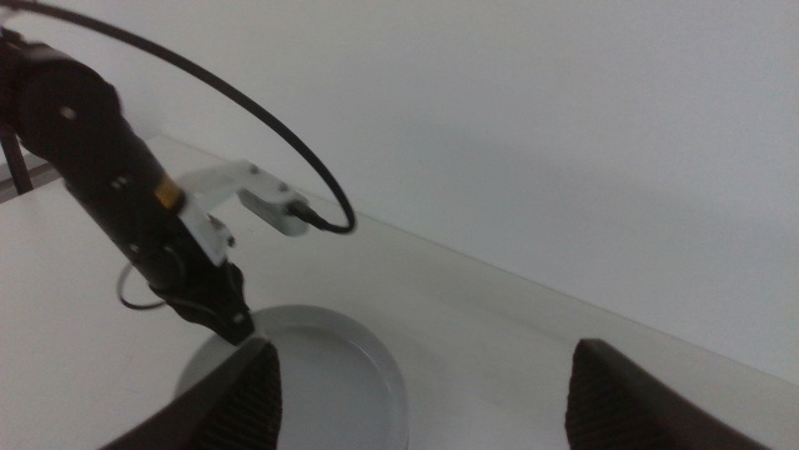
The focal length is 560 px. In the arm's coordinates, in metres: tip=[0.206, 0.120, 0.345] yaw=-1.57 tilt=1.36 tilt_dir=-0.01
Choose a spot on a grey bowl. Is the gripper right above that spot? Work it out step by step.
Grey bowl: at (325, 375)
Going straight down, the gripper lands: below the image
Offset right in the image ≈ -0.054 m
Offset up in the image ≈ 0.290 m
Image right, in the arm's axes = (cos(yaw), sin(yaw)) = (cos(-1.57), sin(-1.57)) = (0.001, -1.000)
Image up, in the arm's axes = (-sin(yaw), cos(yaw)) = (1.000, 0.001)
Move = offset right * image right + offset up * image up = -0.054 * (0.001, -1.000) + 0.290 * (1.000, 0.001) = (0.290, 0.054) m
New position = tip + move = (0.206, 0.120) + (0.290, 0.054) = (0.496, 0.174) m
Length of the move = sqrt(0.290^2 + 0.054^2) = 0.295 m
Lined up (within 0.02 m)? 0.295 >= 0.02, so no
